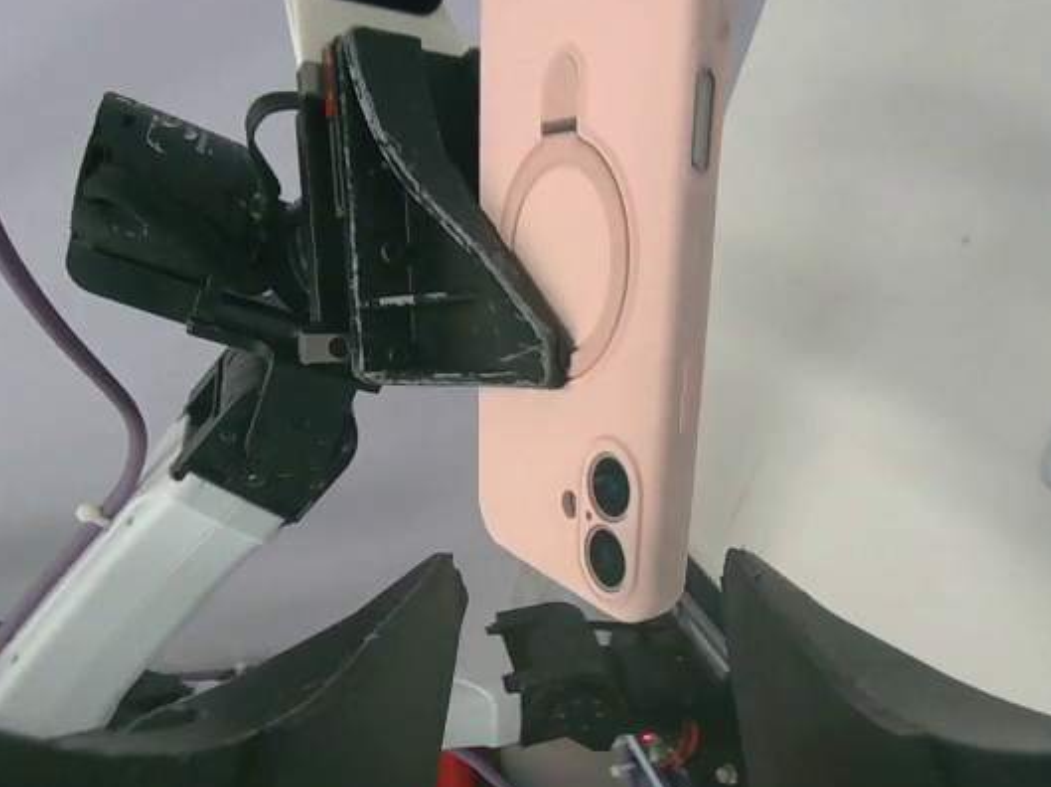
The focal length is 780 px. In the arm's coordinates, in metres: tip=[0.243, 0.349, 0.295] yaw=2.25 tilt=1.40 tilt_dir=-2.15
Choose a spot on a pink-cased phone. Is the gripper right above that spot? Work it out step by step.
Pink-cased phone: at (602, 82)
Going straight down, the gripper lands: right of the picture
Offset right in the picture ≈ 0.021 m (as if seen from straight overhead; perspective puts the point's pixel left of the landing spot)
Offset up in the picture ≈ 0.098 m
Picture right, in the arm's axes = (cos(yaw), sin(yaw)) = (cos(2.25), sin(2.25)) = (-0.628, 0.778)
Picture up, in the arm's axes = (-sin(yaw), cos(yaw)) = (-0.778, -0.628)
Move = offset right * picture right + offset up * picture up = 0.021 * (-0.628, 0.778) + 0.098 * (-0.778, -0.628) = (-0.089, -0.045) m
Goal = tip + move = (0.243, 0.349) + (-0.089, -0.045) = (0.154, 0.304) m
Distance to move = sqrt((-0.089)^2 + (-0.045)^2) = 0.100 m
Lined up (within 0.02 m)? 0.100 >= 0.02, so no
